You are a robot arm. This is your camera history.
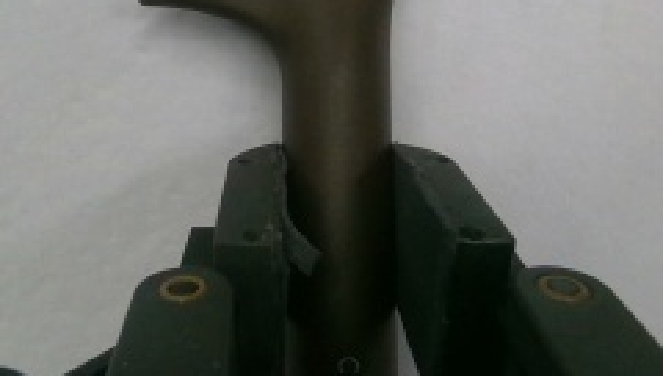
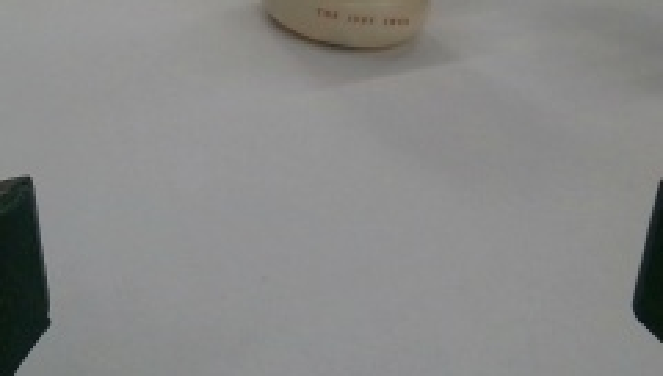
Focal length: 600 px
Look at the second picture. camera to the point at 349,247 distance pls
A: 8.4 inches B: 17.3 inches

A

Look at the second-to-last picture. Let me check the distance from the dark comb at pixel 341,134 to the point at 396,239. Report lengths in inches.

0.7 inches

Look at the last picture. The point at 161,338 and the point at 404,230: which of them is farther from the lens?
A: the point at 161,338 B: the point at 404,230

B

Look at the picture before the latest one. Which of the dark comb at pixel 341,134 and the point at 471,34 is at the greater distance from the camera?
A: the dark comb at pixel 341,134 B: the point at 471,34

B

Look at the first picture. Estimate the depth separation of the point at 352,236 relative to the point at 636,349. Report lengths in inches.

1.0 inches

